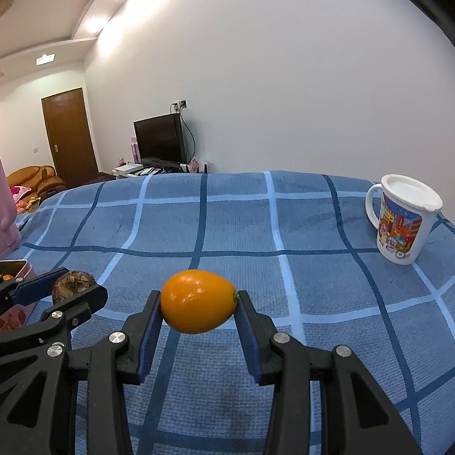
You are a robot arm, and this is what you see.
Can you estimate how wide the smooth orange oval fruit at column 197, row 300 actually is? Report lengths in centimeters.

My estimate is 3.9 cm.

What is the distance between the camera and the smooth orange oval fruit at column 197, row 300? Report lengths in centimeters.

It's roughly 9.9 cm from the lens.

